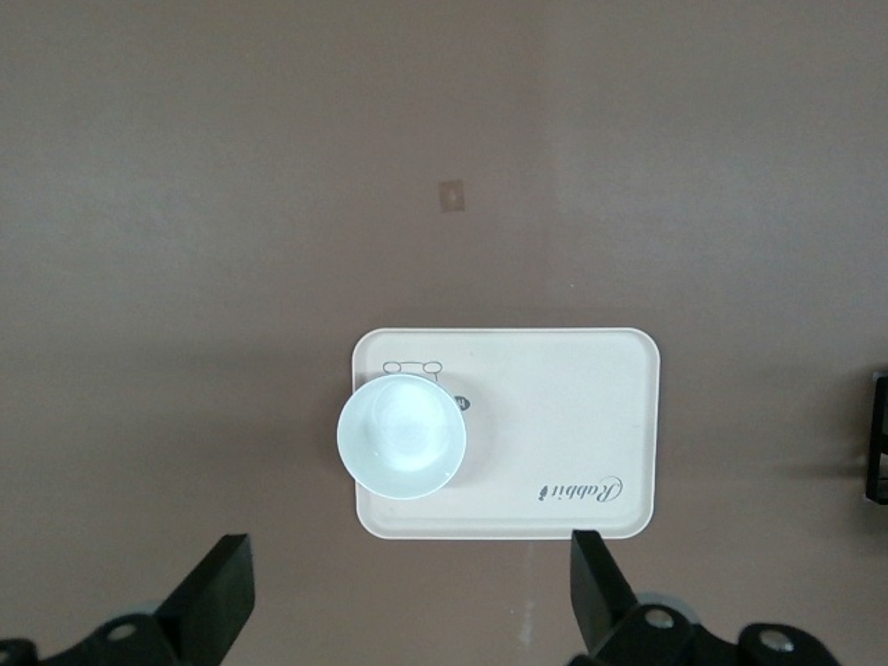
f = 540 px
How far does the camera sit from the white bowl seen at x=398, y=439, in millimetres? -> 536 mm
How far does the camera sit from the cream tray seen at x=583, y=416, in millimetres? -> 547 mm
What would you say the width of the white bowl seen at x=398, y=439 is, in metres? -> 0.118 m
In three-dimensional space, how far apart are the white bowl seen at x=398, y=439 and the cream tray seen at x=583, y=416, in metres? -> 0.188 m
